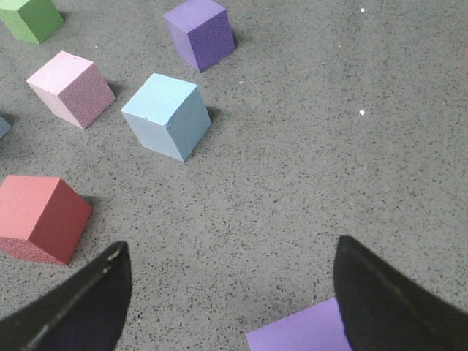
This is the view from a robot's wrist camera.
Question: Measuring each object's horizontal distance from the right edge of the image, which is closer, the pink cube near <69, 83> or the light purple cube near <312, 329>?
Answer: the light purple cube

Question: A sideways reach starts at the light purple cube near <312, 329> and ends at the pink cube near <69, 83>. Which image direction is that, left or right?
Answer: left

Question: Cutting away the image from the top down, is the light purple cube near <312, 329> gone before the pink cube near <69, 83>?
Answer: no

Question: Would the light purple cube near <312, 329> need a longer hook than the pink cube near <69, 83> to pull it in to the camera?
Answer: no

